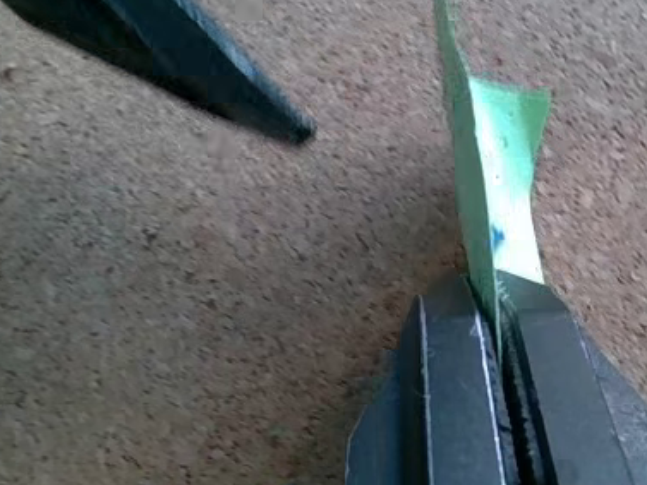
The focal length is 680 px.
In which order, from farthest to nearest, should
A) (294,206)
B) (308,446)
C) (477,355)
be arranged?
(294,206)
(308,446)
(477,355)

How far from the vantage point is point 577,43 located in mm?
150

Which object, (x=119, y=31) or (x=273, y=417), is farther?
(x=273, y=417)

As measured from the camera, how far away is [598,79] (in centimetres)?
14.4

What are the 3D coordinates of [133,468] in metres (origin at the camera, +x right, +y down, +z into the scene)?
(-0.033, 0.039, 0.118)

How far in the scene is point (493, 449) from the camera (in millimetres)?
60

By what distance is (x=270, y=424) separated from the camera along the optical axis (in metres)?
0.118

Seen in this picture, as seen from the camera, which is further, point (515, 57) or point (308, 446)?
point (515, 57)

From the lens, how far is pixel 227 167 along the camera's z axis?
0.483 ft

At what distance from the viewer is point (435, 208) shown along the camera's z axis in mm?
134

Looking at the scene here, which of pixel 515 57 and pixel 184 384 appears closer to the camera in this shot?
pixel 184 384

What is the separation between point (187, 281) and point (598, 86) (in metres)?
0.096

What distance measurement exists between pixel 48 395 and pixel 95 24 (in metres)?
0.072

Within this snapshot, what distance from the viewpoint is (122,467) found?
11.9cm

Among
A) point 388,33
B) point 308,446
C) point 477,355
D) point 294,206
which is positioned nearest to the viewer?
point 477,355

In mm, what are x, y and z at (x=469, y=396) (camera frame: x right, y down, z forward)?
(14, 15, 65)

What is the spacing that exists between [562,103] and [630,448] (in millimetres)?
99

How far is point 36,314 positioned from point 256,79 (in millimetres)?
74

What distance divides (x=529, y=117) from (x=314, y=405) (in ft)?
0.206

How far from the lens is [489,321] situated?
82 millimetres

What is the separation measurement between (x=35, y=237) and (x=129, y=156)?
0.026 m

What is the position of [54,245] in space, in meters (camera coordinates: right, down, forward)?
(-0.055, 0.001, 0.144)

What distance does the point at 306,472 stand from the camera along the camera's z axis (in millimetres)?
113
